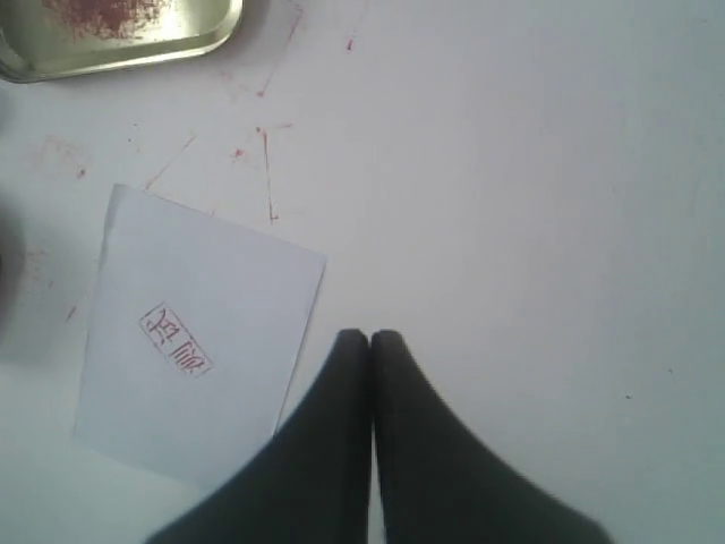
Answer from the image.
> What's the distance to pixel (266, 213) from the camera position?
~9.9 inches
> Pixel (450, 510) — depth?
~2.6 inches
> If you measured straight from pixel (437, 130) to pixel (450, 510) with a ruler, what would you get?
~7.2 inches
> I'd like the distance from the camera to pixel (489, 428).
~9.7 inches
